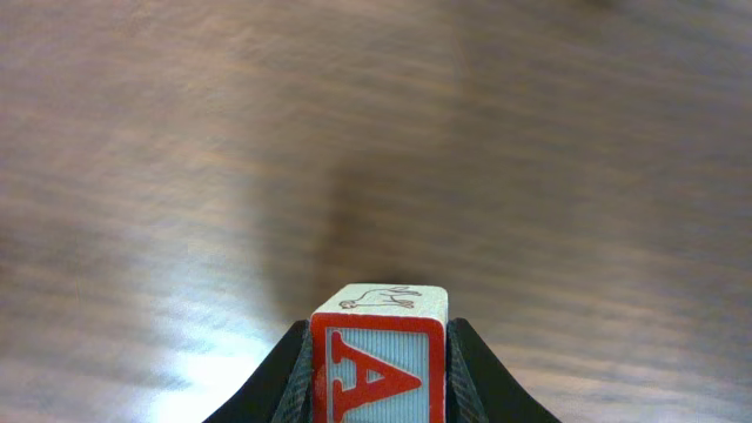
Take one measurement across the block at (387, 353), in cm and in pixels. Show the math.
True size ≈ 2.7 cm
Endpoints: (314, 353), (444, 353)
Size in the image = 444 − 314 = 130 px
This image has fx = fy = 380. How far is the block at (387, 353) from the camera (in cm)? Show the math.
Distance = focal length × true size / size in the image = 380 × 2.7 / 130 = 7.9 cm
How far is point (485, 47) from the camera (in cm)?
11.4
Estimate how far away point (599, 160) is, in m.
0.120
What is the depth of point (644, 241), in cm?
12.3
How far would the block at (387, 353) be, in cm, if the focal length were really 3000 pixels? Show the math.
Distance = focal length × true size / size in the image = 3000 × 2.7 / 130 = 62.3 cm
